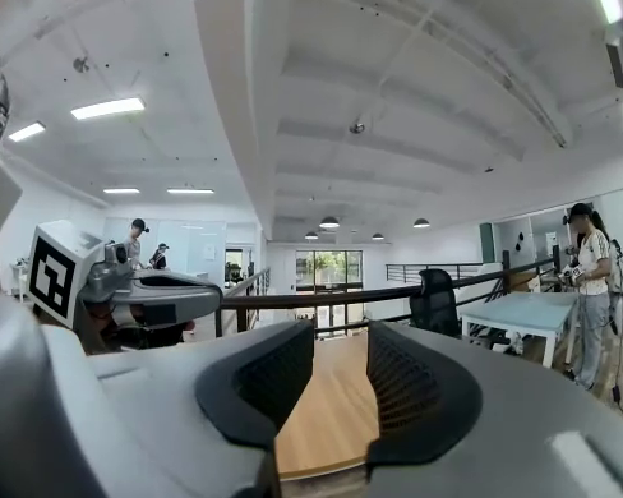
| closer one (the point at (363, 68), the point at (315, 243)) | The point at (363, 68). |
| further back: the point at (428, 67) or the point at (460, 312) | The point at (428, 67). |
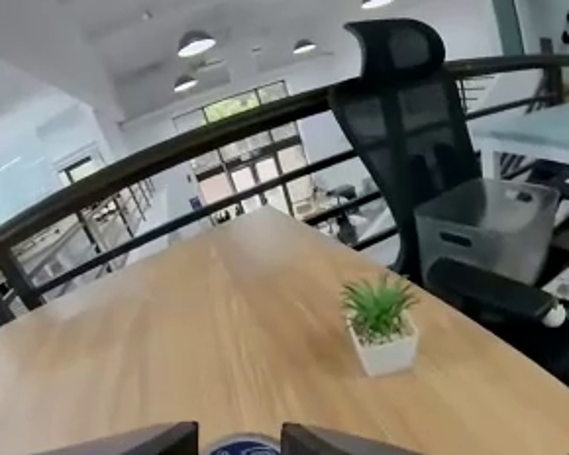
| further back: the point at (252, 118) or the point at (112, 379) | The point at (252, 118). |
